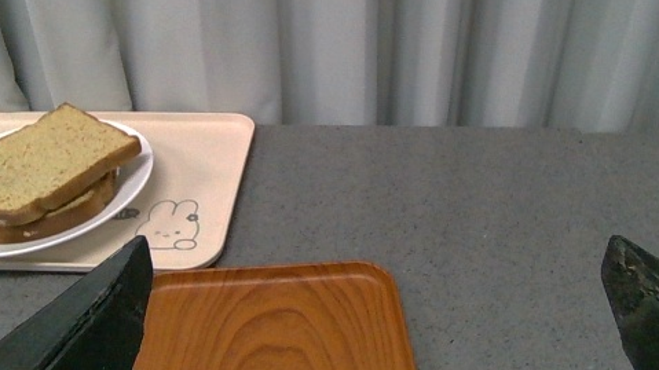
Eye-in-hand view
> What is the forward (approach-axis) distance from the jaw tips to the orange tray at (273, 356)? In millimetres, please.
189 mm
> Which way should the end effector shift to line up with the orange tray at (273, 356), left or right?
Left
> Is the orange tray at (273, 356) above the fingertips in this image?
No
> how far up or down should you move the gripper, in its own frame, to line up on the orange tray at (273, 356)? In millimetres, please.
281 mm down
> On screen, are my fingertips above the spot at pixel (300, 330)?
Yes
